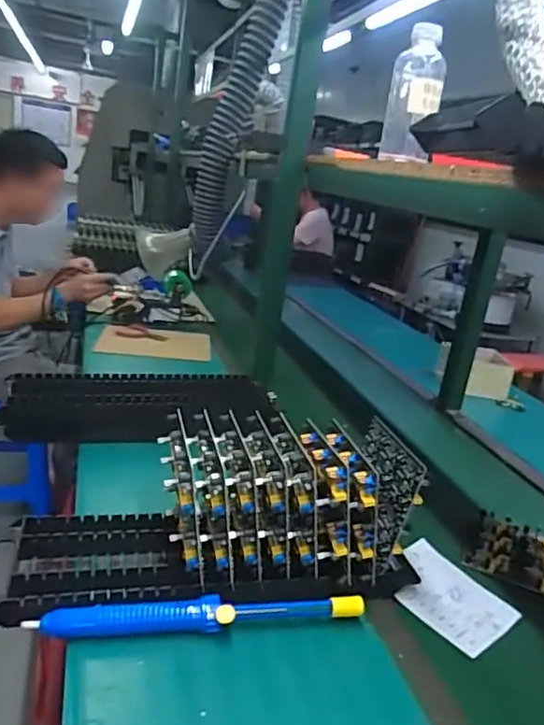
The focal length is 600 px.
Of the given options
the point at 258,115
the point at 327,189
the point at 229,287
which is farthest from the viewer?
the point at 229,287

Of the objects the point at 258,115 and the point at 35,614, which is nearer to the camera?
the point at 35,614

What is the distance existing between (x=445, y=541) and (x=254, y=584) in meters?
0.296

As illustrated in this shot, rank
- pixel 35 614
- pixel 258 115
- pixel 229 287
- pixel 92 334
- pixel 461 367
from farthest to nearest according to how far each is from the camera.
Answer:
pixel 229 287, pixel 258 115, pixel 92 334, pixel 461 367, pixel 35 614

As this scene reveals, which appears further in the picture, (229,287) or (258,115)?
(229,287)

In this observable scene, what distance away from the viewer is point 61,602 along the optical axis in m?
0.569

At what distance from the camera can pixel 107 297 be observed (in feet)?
5.336

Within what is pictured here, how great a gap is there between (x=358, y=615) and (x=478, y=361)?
0.907m

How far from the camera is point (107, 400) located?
0.933m

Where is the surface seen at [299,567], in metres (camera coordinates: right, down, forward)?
(0.030, 0.217, 0.634)

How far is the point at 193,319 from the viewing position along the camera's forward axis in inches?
64.53

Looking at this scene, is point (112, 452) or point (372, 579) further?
point (112, 452)

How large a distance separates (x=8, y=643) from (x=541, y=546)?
118.3 centimetres

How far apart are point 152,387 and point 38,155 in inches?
42.45

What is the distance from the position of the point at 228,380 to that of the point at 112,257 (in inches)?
60.78

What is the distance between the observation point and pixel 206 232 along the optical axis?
1.708m

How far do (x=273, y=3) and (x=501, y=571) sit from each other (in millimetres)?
1437

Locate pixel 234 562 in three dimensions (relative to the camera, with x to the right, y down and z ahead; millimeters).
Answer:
(-39, 207, 620)

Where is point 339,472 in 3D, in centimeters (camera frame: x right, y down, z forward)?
(6.9, 11.2, 60.6)

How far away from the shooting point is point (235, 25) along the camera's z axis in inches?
100.39

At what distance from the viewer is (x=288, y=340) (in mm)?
1444

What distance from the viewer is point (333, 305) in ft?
7.259

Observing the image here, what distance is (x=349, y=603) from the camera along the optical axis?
24.00 inches
